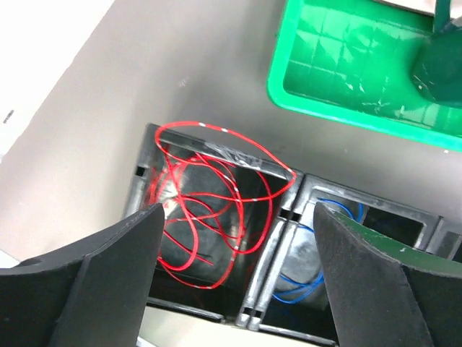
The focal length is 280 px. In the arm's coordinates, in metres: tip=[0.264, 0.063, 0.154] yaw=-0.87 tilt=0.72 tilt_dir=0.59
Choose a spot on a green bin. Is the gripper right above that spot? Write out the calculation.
Green bin: pixel (345, 53)
Where the gripper would land: (225, 173)
Offset right in the picture ~ 0.118 m
Offset up in the picture ~ 0.112 m
Picture right, in the arm's axes = (cos(yaw), sin(yaw)) = (cos(-0.87), sin(-0.87)) = (0.645, -0.764)
Picture up, in the arm's axes = (-sin(yaw), cos(yaw)) = (0.764, 0.645)
Move = offset right * picture right + offset up * picture up = 0.118 * (0.645, -0.764) + 0.112 * (0.764, 0.645) = (0.162, -0.018) m
Target = tip + move = (0.264, 0.063) + (0.162, -0.018) = (0.426, 0.045) m
Distance to move = sqrt(0.162**2 + (-0.018)**2) = 0.163 m
Lined up (within 0.02 m)? 0.163 >= 0.02, so no
